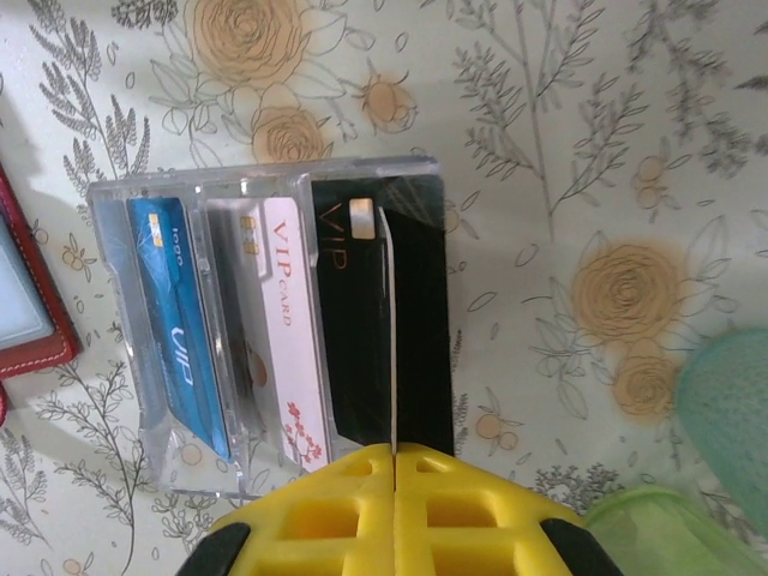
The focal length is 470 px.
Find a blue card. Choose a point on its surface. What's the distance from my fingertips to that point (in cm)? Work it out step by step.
Where the fingertips would meet: at (393, 466), depth ≈ 9.3 cm
Blue card: at (169, 279), depth ≈ 15.3 cm
Ahead = object depth - fingertip depth = 15.3 - 9.3 = 6.0 cm
Right of the fingertips ≈ -7.3 cm
Down from the fingertips ≈ -3.8 cm
Distance = √(ahead² + right² + down²) = √(6.0² + (-7.3)² + (-3.8)²) = 10.2 cm
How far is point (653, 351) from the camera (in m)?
0.19
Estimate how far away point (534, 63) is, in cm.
16.5
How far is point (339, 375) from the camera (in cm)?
13.4
